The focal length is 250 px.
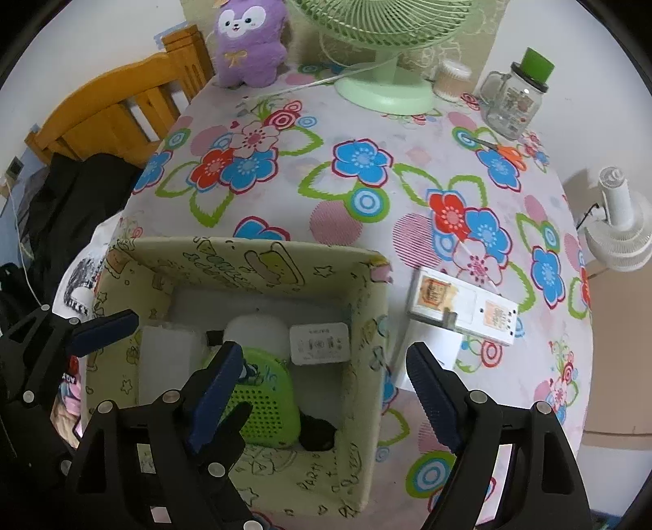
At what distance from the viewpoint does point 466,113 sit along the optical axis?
32.5 centimetres

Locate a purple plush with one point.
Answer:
[248,41]

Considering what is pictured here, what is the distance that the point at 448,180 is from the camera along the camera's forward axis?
0.271 metres

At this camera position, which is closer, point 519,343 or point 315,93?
point 519,343

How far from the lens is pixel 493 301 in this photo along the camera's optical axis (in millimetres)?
205

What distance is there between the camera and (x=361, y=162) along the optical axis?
0.909 feet

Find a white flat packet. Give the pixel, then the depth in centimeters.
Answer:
(460, 309), 20.2 centimeters

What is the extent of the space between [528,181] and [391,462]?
0.432m

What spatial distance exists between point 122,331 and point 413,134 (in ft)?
1.283

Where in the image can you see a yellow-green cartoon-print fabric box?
(366, 338)

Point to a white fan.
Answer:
(619, 228)

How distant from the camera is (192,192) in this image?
26.7cm

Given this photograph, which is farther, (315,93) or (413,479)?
(315,93)

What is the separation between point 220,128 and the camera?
30.5cm

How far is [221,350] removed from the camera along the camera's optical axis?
0.338 feet

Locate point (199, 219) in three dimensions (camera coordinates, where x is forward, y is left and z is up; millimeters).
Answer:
(254, 141, 67)

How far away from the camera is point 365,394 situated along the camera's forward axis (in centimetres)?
11.7

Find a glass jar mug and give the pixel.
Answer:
(513,102)

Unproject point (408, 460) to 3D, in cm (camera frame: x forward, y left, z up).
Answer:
(17.9, -7.8, -16.8)

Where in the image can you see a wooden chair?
[109, 118]

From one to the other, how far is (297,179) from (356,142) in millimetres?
97

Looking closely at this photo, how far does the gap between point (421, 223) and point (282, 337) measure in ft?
0.604

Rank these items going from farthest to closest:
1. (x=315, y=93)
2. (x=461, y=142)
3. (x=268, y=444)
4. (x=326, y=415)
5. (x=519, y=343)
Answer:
(x=315, y=93) > (x=461, y=142) > (x=519, y=343) > (x=326, y=415) > (x=268, y=444)
